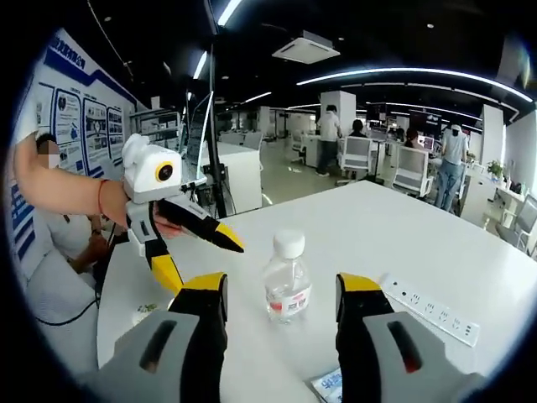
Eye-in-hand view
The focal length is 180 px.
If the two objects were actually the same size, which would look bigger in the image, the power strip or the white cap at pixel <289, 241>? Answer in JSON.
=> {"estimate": "the white cap"}
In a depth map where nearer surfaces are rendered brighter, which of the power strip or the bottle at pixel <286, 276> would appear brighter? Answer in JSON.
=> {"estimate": "the bottle"}
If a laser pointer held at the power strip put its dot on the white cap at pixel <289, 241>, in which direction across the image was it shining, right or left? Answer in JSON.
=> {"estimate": "left"}
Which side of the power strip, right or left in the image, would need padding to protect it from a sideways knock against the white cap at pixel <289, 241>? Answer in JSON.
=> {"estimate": "left"}
